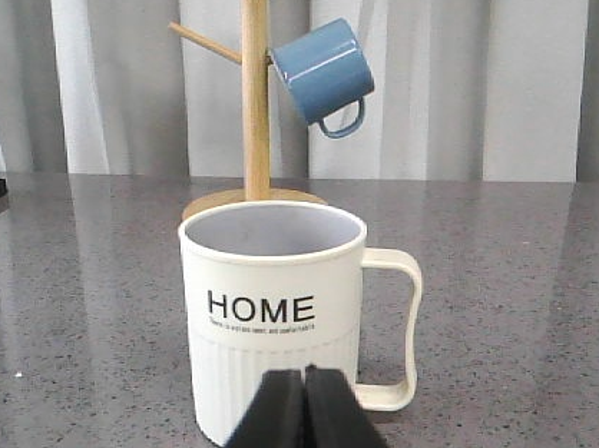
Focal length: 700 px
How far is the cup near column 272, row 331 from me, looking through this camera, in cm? ~28.4cm
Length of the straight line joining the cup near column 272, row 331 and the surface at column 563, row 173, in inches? ~21.4in
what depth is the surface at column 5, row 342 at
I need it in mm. ~412mm
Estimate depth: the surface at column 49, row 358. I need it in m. ~0.395m
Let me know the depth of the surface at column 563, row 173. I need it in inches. ~29.0in
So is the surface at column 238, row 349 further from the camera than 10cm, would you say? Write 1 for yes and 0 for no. 1
